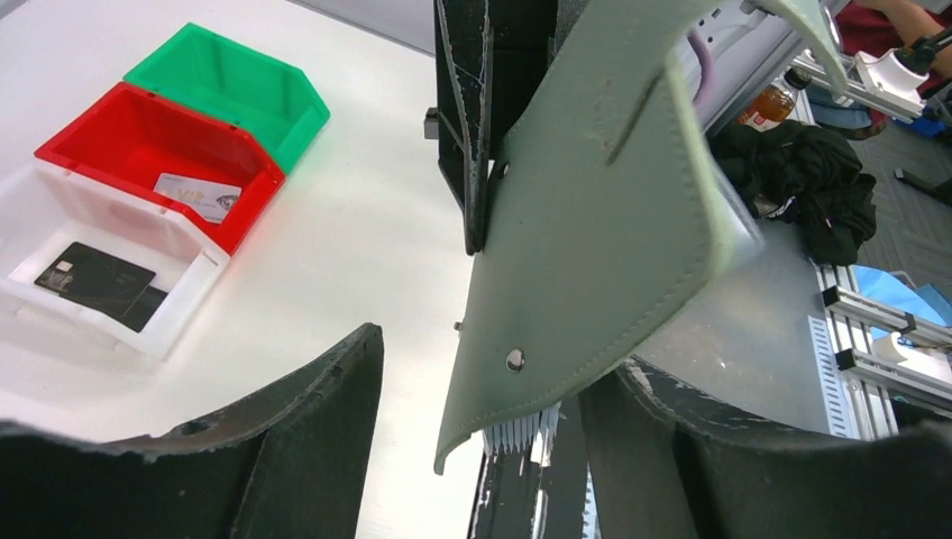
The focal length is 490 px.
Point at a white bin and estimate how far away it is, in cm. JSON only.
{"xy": [61, 210], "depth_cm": 48.4}
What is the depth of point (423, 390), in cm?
51.8
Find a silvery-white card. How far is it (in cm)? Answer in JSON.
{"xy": [209, 197], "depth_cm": 55.1}
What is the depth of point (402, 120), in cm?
70.4
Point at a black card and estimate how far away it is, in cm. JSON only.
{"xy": [100, 281], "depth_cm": 47.3}
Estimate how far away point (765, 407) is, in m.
0.638
